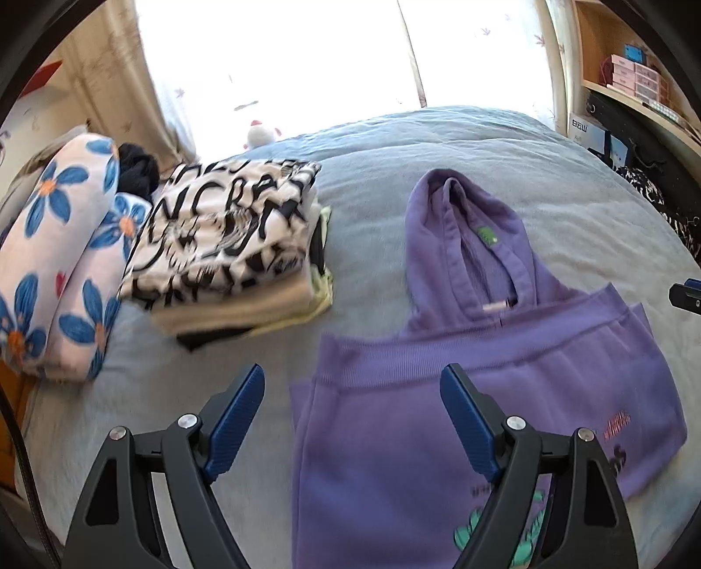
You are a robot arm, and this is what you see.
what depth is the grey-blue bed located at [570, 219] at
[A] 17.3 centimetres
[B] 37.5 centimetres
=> [B]
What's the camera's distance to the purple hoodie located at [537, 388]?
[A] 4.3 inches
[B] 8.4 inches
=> [B]
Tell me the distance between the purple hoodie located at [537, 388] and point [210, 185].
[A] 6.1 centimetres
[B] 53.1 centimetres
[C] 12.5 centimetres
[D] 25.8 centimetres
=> [B]
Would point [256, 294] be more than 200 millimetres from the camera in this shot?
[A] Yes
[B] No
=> [A]
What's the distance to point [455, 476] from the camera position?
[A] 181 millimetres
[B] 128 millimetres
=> [A]
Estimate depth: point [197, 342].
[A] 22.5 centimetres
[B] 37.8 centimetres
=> [B]
